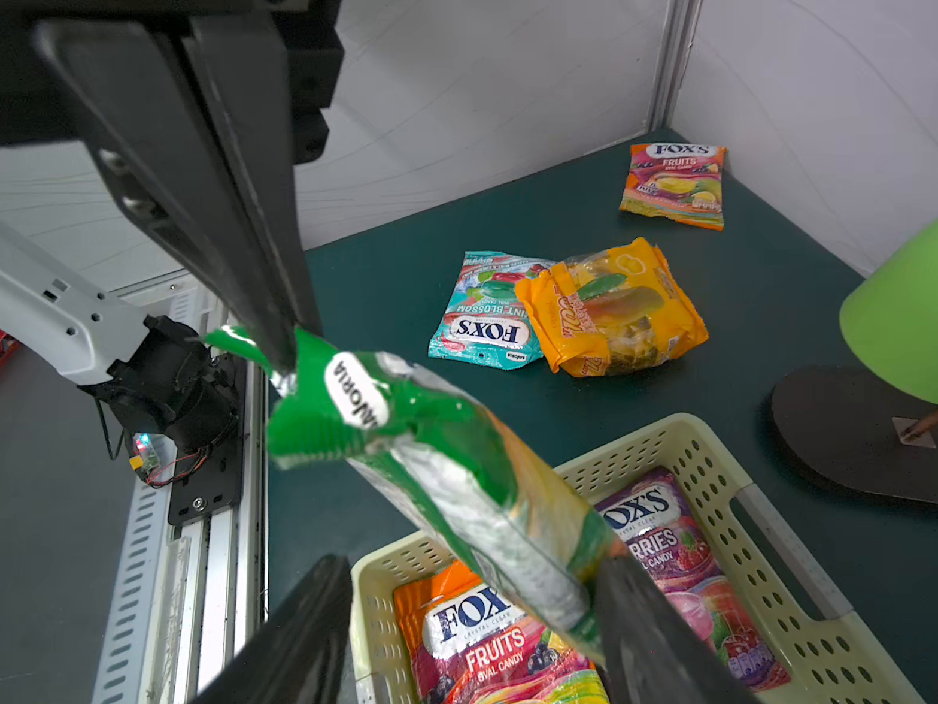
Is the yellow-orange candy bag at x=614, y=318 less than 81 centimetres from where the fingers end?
yes
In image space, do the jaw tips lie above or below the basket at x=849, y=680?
The jaw tips appear above the basket at x=849, y=680 in the 2D image.
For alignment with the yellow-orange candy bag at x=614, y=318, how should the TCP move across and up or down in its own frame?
It's 15.7 centimetres right and 7.7 centimetres down in the gripper's frame.
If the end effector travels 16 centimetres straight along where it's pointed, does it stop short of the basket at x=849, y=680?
no
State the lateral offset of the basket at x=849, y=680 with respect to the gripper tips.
Close to 24.3 centimetres right.
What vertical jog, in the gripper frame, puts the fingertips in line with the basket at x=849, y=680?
The up/down offset of the basket at x=849, y=680 from the tool axis, in the end effector's frame, is 20.2 centimetres down.
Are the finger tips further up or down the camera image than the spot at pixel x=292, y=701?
In the camera image, the finger tips appear further up.
